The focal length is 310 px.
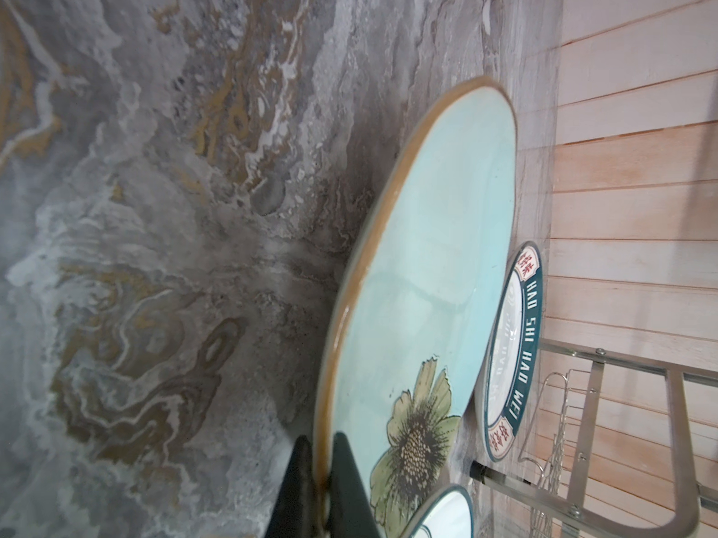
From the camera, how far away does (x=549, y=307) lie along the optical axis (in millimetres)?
585

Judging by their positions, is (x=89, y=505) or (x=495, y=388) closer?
(x=89, y=505)

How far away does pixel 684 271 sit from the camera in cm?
47.5

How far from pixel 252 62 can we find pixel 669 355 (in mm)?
686

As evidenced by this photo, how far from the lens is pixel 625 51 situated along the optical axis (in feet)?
1.379

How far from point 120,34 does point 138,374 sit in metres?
0.076

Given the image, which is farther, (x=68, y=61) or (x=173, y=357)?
(x=173, y=357)

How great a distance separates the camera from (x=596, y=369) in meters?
0.418

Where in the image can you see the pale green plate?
(424, 260)

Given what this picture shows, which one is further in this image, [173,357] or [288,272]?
[288,272]

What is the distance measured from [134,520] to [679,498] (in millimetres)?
387

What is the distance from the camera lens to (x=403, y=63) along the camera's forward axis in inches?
6.14

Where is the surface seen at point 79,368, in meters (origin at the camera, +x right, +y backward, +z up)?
(-0.064, -0.063, -0.021)

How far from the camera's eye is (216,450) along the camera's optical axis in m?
0.092

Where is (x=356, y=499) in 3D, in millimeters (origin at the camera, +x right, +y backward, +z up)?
(-1, -66, -47)

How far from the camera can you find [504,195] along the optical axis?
185 millimetres

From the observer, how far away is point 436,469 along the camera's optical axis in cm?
18.4

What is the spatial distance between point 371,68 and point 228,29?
69mm
